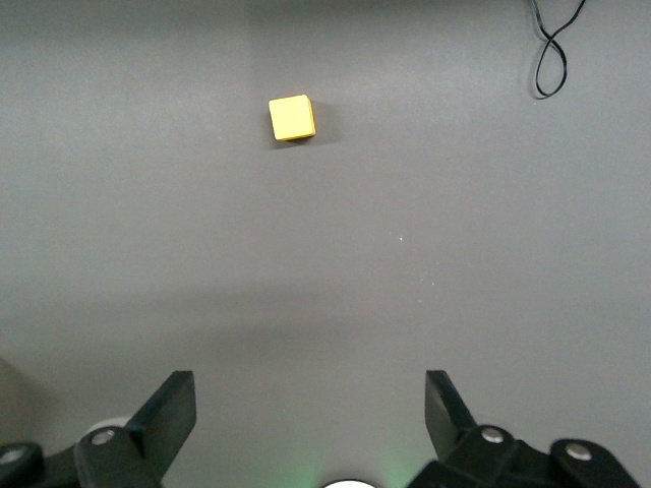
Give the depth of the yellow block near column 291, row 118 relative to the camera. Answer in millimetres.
I'd estimate 506 mm.
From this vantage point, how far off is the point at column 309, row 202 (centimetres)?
Roughly 57.8 cm from the viewpoint.
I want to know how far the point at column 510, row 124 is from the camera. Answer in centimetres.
Depth: 54.2 cm.
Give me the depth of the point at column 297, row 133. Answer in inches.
Looks like 20.0 in.
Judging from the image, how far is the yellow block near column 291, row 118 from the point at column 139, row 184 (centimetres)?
Best guess: 25.7 cm.
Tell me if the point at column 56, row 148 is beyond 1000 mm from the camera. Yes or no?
no
